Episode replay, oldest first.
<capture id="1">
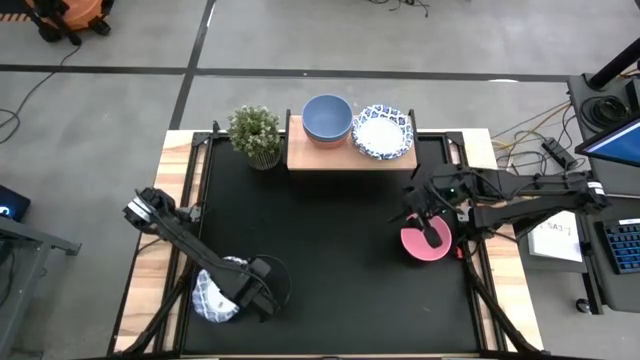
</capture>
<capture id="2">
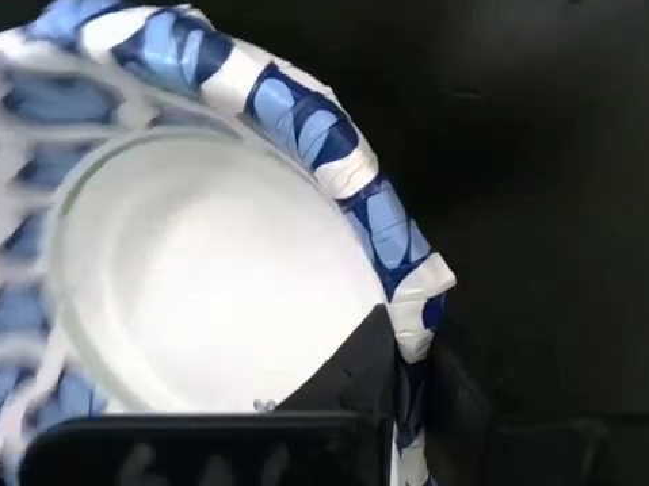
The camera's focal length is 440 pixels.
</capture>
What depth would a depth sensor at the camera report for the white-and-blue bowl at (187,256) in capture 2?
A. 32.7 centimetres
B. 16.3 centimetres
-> B.
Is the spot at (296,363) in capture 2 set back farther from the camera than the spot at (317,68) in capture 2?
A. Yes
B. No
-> A.
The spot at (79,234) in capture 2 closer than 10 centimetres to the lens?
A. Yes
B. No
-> B.
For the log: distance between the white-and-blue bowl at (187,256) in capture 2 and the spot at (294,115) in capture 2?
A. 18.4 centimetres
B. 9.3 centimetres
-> B.
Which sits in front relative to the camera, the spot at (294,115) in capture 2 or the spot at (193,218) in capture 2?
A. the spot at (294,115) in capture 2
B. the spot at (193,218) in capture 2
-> A.
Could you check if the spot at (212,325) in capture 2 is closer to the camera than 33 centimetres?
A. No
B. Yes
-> B.
